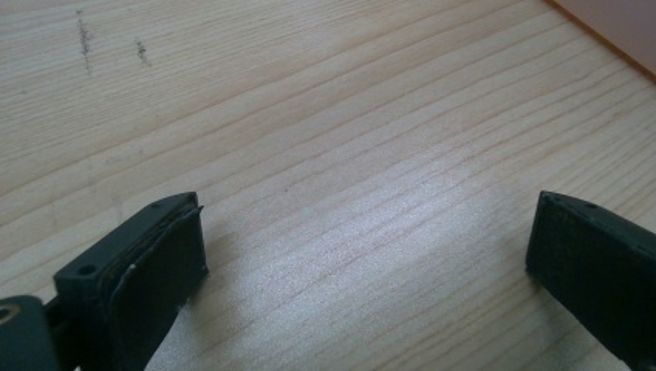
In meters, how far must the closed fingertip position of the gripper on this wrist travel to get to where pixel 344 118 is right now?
0.035

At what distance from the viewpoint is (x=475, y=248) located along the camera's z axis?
10.4cm

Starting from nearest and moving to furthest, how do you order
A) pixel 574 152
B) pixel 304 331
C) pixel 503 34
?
pixel 304 331 → pixel 574 152 → pixel 503 34

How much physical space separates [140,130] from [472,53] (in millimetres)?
135

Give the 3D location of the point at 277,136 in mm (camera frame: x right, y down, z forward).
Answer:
(-18, -18, 122)

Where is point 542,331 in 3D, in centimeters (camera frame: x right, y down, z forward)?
(6.0, 4.1, 9.3)

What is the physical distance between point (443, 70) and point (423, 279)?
8.4cm

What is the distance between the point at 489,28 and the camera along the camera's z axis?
14.3 cm

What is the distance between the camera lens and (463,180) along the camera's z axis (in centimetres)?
11.4

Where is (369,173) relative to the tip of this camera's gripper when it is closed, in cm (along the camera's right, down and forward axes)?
(0.4, -1.2, 0.2)

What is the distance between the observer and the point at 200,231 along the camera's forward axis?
0.086 metres

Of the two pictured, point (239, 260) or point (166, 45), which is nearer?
point (239, 260)

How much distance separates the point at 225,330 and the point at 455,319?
0.066 m

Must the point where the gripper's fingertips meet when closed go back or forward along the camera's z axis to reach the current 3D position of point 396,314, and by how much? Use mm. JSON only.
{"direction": "back", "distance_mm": 17}

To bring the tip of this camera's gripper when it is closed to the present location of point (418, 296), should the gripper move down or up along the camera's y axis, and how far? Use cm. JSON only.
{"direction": "down", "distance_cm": 2.5}

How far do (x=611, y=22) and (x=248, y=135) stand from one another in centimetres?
14.9

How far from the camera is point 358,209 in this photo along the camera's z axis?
0.110 metres

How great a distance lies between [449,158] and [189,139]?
0.307 feet

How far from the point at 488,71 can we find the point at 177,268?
0.429ft

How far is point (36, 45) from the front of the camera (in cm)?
14.4

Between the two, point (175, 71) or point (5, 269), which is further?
point (175, 71)

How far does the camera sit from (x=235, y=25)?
0.482 feet

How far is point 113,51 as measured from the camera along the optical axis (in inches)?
5.58

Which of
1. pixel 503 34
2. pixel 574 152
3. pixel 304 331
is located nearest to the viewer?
pixel 304 331

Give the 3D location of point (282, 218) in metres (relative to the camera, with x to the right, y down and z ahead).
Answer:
(-0.015, 0.011, 0.109)

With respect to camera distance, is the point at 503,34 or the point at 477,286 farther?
the point at 503,34

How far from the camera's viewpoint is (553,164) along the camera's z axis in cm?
11.6
